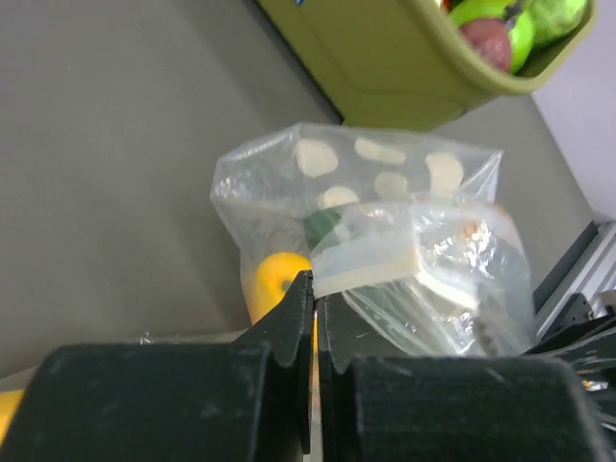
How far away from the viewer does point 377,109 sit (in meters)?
0.343

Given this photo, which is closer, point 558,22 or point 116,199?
point 116,199

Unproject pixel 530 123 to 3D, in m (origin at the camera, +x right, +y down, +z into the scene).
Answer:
(0.342, -0.170, 0.585)

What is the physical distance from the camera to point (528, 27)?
0.322 m

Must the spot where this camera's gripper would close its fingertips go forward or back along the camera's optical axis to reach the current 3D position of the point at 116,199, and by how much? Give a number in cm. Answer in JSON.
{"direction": "forward", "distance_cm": 13.4}

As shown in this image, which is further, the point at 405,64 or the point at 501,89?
the point at 405,64

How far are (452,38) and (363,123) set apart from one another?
132 millimetres

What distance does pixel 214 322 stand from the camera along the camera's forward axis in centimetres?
29.7

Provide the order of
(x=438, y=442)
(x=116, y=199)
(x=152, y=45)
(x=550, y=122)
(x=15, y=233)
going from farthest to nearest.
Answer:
1. (x=550, y=122)
2. (x=152, y=45)
3. (x=116, y=199)
4. (x=15, y=233)
5. (x=438, y=442)

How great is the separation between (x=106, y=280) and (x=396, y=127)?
0.276m

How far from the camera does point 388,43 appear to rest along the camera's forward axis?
0.286 meters

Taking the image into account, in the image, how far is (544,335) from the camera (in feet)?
1.602

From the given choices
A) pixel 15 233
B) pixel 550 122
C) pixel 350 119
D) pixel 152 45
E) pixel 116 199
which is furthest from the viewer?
pixel 550 122

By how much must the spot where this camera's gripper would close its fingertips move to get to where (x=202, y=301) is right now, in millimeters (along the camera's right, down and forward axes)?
(-88, 36, 147)

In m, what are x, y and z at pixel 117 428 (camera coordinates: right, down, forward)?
(-0.016, 0.016, 0.030)

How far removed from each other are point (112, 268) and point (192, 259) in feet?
0.190

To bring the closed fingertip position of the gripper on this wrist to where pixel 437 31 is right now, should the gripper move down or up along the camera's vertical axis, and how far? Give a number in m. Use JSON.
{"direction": "up", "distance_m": 0.153}

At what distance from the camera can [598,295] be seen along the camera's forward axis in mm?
565

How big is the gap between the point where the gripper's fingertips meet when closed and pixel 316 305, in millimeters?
40

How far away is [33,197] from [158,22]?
0.607 feet

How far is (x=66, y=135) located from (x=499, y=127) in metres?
0.531

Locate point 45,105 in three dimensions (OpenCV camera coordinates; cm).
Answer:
(-19.7, -9.3, 27.3)

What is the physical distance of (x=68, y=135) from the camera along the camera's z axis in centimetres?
27.6

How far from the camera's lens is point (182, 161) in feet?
1.026

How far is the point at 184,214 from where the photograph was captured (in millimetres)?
304

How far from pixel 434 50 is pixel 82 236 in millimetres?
283

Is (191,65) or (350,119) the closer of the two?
(191,65)
